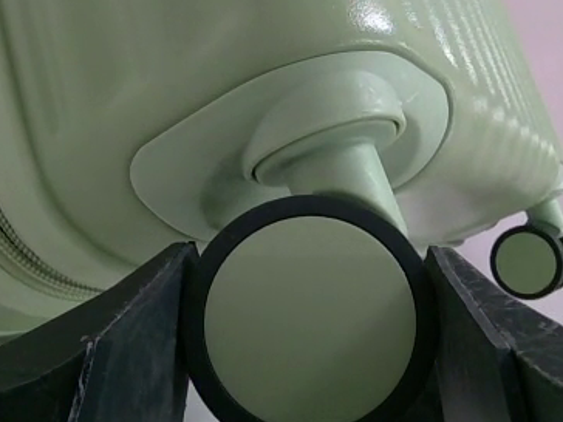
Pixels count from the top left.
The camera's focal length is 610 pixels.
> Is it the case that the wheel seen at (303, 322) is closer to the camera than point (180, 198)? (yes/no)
yes
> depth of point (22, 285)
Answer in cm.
20.4 centimeters
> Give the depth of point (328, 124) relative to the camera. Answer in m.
0.157 meters
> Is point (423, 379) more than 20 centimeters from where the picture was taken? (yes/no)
no
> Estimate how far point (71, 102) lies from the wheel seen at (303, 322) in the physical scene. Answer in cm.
9.5 centimeters
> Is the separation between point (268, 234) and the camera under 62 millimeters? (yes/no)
no
